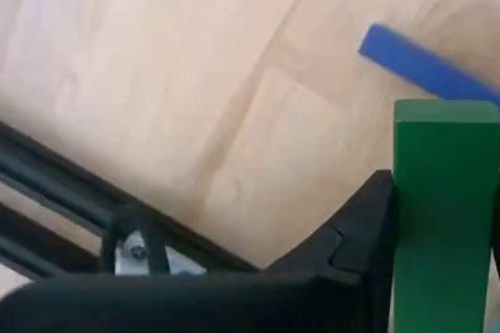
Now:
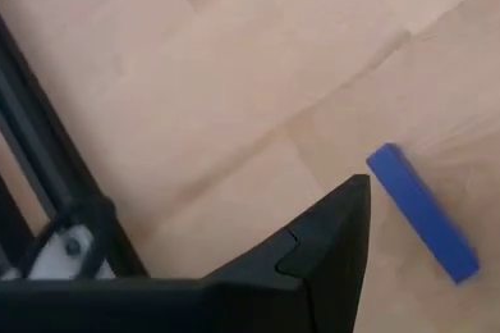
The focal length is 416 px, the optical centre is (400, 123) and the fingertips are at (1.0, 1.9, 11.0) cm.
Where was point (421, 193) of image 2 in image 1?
[428, 60]
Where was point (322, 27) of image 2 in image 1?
out of view
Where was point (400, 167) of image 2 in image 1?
[398, 45]
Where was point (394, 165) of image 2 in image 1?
[390, 46]
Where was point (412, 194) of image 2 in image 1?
[420, 64]
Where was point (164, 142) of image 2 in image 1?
[161, 128]
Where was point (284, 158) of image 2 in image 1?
[281, 89]
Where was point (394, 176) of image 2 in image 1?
[394, 55]
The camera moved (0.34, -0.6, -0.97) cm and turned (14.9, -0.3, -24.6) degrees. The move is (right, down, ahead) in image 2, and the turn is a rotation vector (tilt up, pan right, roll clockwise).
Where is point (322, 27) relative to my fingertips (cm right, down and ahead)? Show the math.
Match in image 1: out of view, so can't triangulate
Depth: about 24.0 cm
Right of the camera = (x - centre x) * depth / focal length = (322 - 400) * 24.0 / 416 = -4.5 cm
Down from the camera = (y - centre y) * depth / focal length = (27 - 123) * 24.0 / 416 = -5.5 cm
Offset = (right, down, depth) - fingertips = (-4.5, -5.5, 24.0) - (1.0, 1.9, 11.0) = (-5.5, -7.4, 13.0) cm
Between the fingers? no
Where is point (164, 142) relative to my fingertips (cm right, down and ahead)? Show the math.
Match in image 1: (161, 128)
Lens distortion: small
Without the rotation = (161, 128) rotated by (-14.9, 0.3, 24.6) degrees = (159, 133)
Shift in y = 133 - 142 = -9 px, too small to triangulate
Depth: about 25.1 cm
Right of the camera: about -14.4 cm
Down from the camera: about 1.2 cm
Offset = (right, down, depth) - fingertips = (-14.4, 1.2, 25.1) - (1.0, 1.9, 11.0) = (-15.4, -0.7, 14.1) cm
Between the fingers? no
